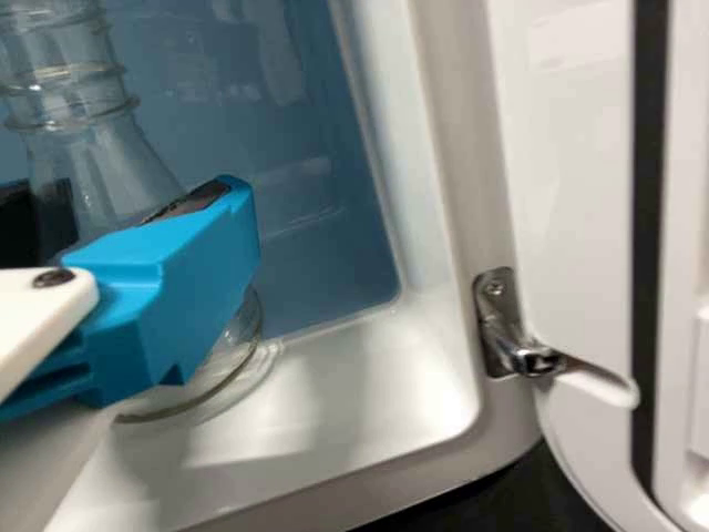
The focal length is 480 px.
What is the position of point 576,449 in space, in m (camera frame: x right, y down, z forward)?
(0.058, 0.047, 0.124)

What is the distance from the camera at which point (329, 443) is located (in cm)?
15.2

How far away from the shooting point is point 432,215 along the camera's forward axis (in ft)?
0.43

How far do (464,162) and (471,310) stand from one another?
4.1 centimetres

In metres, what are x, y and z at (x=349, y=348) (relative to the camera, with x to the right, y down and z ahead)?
(0.000, 0.032, 0.187)

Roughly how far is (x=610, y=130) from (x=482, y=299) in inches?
2.22

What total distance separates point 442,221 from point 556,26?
5.2 cm

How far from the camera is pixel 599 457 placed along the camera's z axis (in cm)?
11.8

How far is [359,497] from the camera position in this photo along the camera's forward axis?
0.487 ft

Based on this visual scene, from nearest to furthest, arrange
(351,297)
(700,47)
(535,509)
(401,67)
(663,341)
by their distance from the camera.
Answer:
(700,47), (663,341), (401,67), (535,509), (351,297)

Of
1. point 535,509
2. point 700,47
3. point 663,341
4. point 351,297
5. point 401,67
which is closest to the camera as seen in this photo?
point 700,47

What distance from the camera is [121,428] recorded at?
17.9 centimetres

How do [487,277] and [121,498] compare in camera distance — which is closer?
[487,277]

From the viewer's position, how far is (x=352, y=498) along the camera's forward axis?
0.486ft

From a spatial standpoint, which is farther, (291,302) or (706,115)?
(291,302)

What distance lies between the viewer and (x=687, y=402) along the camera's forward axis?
0.09 meters

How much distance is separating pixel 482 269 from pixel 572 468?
0.06 meters

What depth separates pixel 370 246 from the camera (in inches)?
8.51

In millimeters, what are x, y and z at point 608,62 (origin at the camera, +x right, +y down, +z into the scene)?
(41, -33, 78)

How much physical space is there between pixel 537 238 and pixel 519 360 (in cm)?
3.2

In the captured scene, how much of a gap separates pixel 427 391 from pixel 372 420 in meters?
0.02

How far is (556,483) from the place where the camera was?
0.15 m
